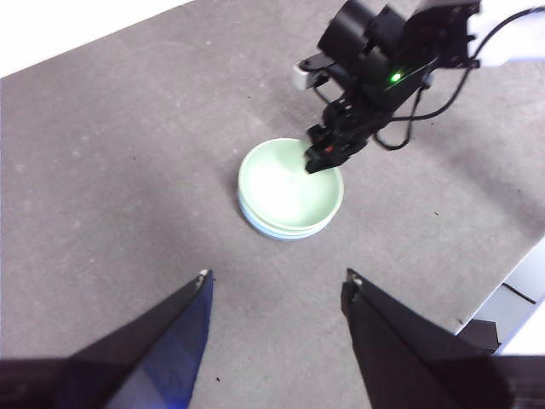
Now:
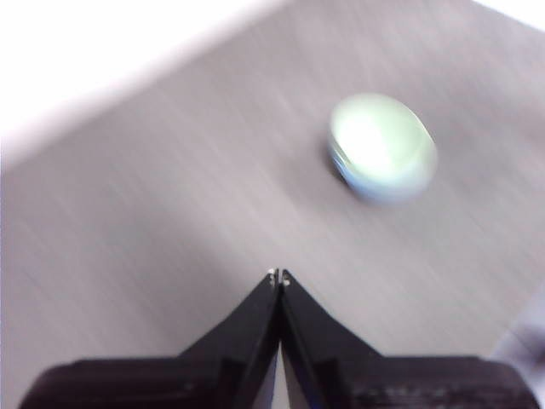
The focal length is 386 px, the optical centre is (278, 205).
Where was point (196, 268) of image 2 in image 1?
[150, 235]
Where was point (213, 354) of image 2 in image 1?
on the gripper
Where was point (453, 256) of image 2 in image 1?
[410, 240]
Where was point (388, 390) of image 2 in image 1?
on the gripper
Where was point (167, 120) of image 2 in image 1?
[129, 75]
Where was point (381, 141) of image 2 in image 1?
hidden
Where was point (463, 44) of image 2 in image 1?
hidden
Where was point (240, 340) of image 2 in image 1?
on the gripper
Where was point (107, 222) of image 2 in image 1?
[56, 179]
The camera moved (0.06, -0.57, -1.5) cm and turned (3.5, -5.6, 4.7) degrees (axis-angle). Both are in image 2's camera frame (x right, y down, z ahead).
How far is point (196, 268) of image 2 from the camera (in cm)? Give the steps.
Match in image 1: (150, 235)
Lens distortion: small
With the camera's turn undone = (150, 235) rotated by (-3.5, 5.6, -4.7) degrees = (194, 266)
Disparity in x = 194 - 196 = -2 px, too small to triangulate
Estimated depth ≈ 57.0 cm
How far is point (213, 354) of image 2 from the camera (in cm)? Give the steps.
Match in image 1: it moves with the camera, so can't triangulate
Estimated depth ≈ 7.9 cm
